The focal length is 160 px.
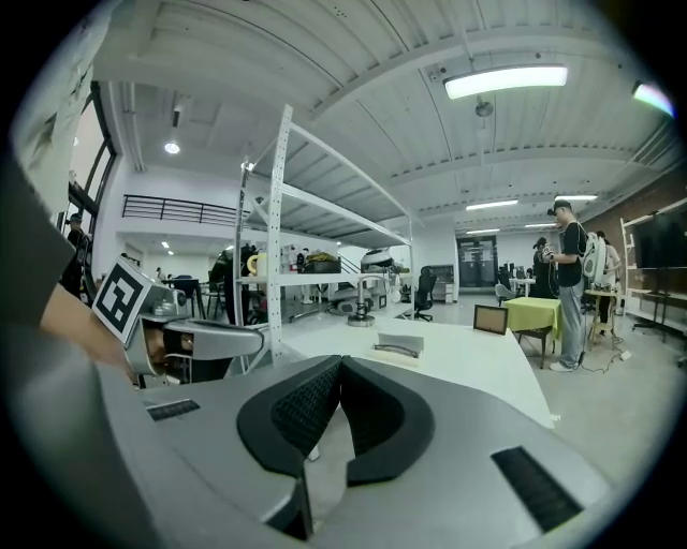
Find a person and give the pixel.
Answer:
(566,282)

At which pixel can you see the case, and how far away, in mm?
[399,346], 464 mm

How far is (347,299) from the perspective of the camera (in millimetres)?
1428

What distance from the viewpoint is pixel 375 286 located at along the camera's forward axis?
170.8 cm

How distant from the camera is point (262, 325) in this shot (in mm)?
1009

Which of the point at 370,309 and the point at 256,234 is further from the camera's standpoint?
the point at 256,234

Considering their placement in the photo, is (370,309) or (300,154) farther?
(370,309)

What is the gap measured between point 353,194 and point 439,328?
1.431 meters

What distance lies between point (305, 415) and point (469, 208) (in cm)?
433.5

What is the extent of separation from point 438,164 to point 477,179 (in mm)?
1094

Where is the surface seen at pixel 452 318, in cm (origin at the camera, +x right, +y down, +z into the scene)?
(230.1, 94.9, 300.3)

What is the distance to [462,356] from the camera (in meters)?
0.402

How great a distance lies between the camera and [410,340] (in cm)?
46.4

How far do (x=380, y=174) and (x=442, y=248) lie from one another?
3090mm

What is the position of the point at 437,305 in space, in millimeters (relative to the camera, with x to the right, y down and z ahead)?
(2802, 923, 4426)

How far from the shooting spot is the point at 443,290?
4566 mm

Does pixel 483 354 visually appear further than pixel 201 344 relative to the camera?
Yes

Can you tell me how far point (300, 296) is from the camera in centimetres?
456.9

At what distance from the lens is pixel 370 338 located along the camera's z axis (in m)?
0.629
